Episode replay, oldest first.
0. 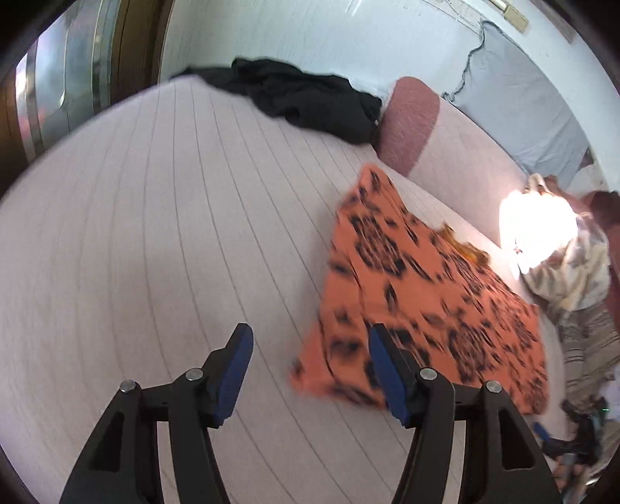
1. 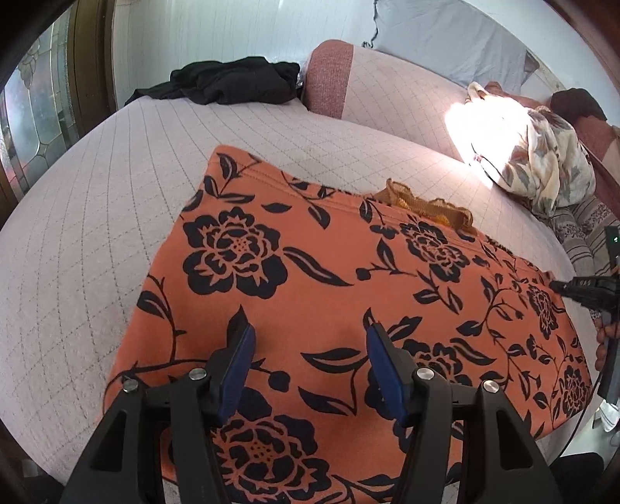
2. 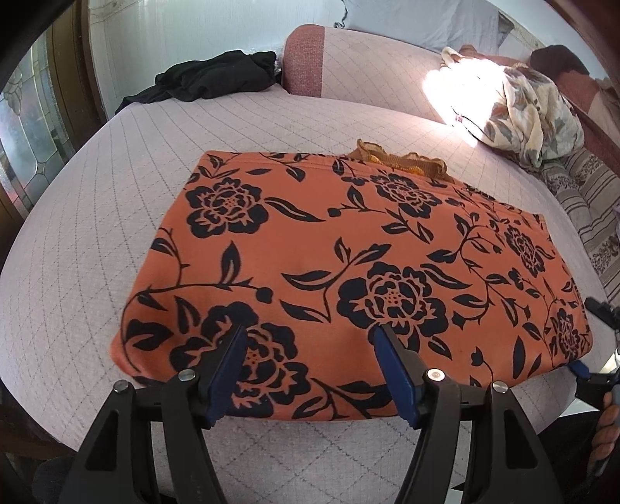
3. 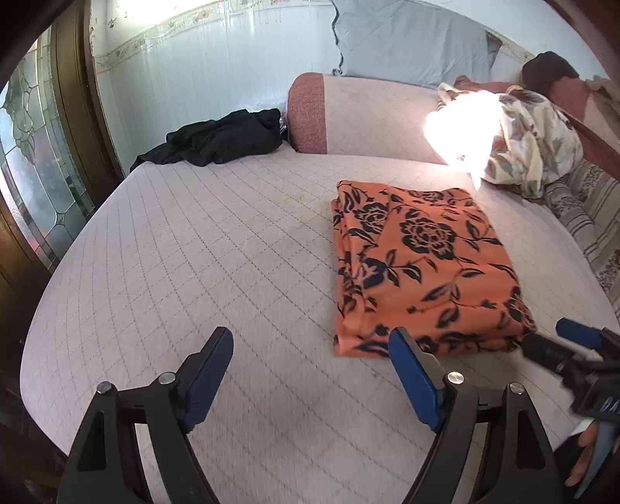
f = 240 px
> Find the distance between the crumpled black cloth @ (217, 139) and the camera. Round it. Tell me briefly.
Around 0.49 metres.
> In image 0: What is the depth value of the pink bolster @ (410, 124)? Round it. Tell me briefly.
0.43 metres from the camera.
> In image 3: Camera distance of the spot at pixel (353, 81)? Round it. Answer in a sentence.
The spot at pixel (353, 81) sits about 0.53 metres away.
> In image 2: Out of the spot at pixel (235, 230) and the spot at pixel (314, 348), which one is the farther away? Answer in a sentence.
The more distant is the spot at pixel (235, 230).
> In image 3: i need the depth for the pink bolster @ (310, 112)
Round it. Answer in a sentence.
It's 0.55 metres away.
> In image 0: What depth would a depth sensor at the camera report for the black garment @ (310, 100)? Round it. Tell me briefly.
Approximately 0.35 metres.
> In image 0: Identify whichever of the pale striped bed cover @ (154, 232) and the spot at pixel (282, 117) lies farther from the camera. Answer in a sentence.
The spot at pixel (282, 117) is deeper.
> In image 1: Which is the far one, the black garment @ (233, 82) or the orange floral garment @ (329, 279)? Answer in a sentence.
The more distant is the black garment.
